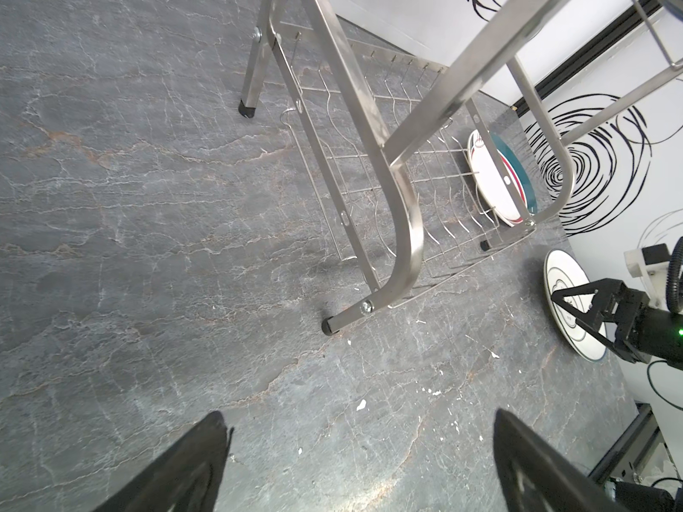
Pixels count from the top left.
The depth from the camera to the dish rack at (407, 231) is 0.158m.
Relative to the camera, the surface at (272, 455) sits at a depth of 0.219m.
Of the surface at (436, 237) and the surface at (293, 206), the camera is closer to the surface at (293, 206).
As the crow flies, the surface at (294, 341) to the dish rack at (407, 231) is 0.150m.
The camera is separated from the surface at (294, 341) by 0.255m.
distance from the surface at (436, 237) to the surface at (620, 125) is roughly 0.585m
